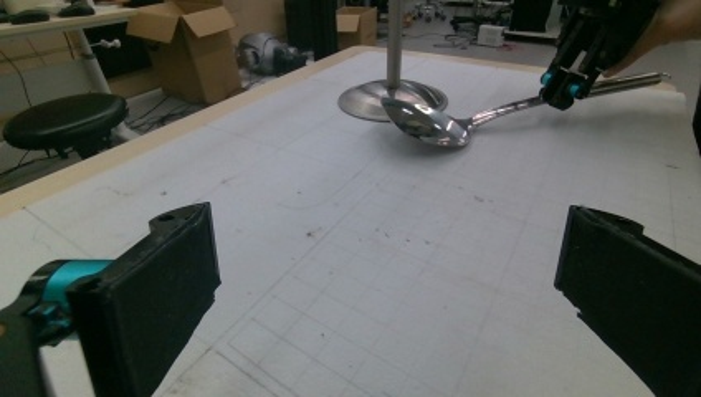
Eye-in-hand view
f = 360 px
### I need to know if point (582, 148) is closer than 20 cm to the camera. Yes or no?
no

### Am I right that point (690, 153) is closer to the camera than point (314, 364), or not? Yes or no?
no

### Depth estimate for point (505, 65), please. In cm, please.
62.6 cm

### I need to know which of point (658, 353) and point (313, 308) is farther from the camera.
point (313, 308)

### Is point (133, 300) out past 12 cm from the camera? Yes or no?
no

